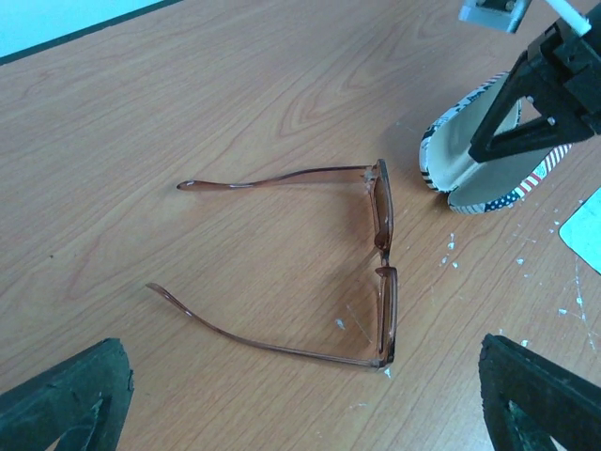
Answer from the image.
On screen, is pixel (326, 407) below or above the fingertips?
Below
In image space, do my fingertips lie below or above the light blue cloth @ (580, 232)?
Below
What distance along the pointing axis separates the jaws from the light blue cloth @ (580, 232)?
8.7 inches
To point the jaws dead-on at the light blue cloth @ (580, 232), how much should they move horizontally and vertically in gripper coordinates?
Right 9.7 inches, then down 2.7 inches
